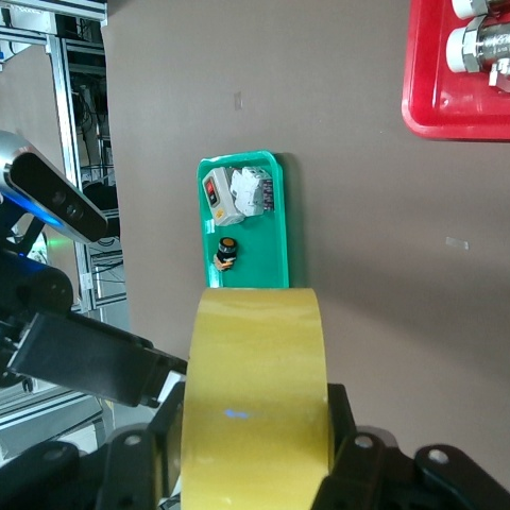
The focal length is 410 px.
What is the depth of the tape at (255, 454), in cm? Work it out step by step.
Physical size ≈ 4.8 cm
Edge pixels: (185, 399), (326, 399)
Size in pixels = 326 − 185 = 141 px
Distance = focal length × physical size ÷ size in pixels = 410 × 4.8 ÷ 141 = 14.0 cm
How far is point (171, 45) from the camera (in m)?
0.899
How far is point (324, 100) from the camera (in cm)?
59.4
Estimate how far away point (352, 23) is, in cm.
53.5
